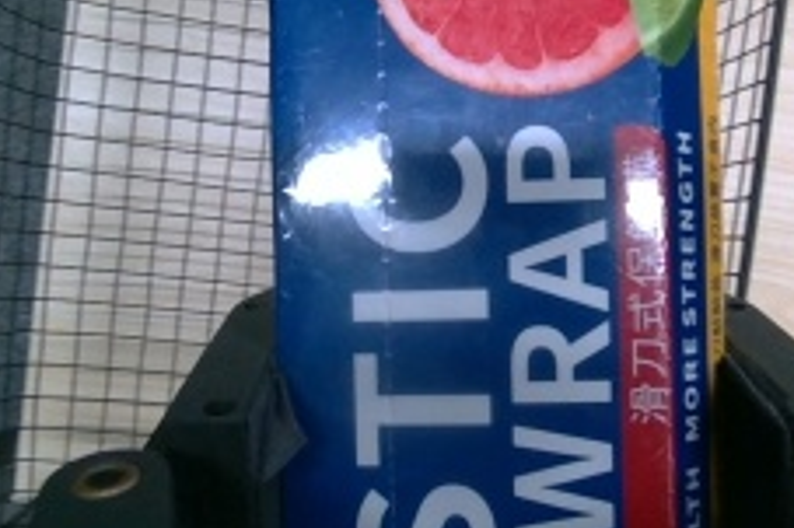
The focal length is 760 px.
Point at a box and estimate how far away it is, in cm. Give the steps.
Position in the image: (484, 330)
Edge pixels: (279, 296), (706, 290)
Size in pixels = √((706 - 279)² + (296 - 290)²) = 427 px
True size ≈ 4.5 cm
Distance from the camera = focal length × true size / size in pixels = 760 × 4.5 / 427 = 8.0 cm
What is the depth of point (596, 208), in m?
0.080
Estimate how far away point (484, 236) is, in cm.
8.1
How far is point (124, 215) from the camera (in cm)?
33.9
